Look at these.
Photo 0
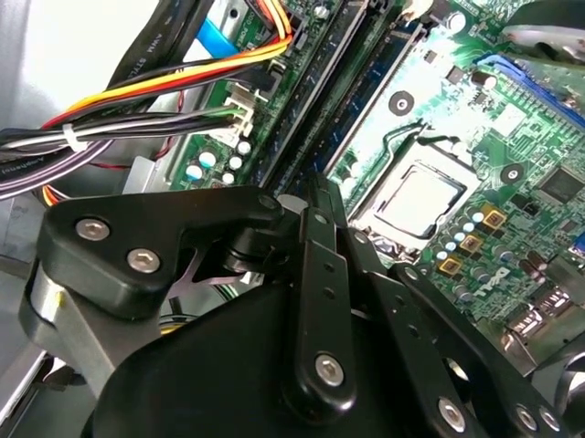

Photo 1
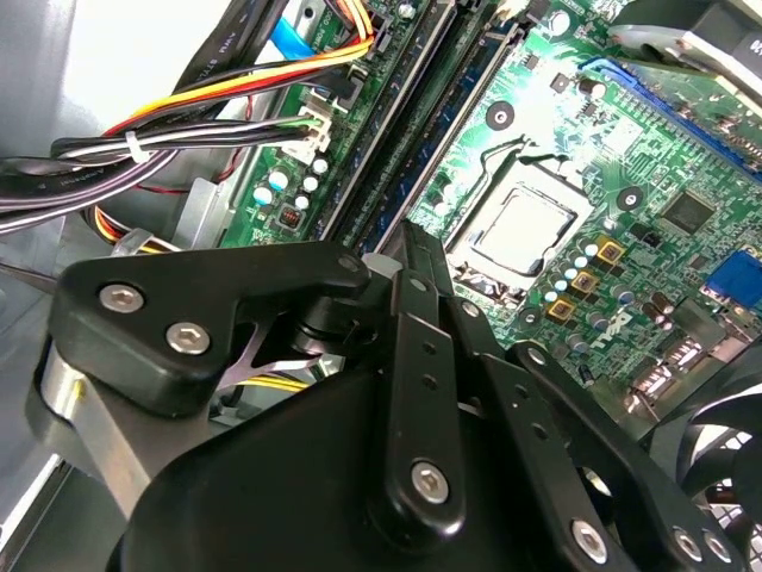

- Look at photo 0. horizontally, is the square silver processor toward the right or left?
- right
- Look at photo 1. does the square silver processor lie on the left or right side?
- right
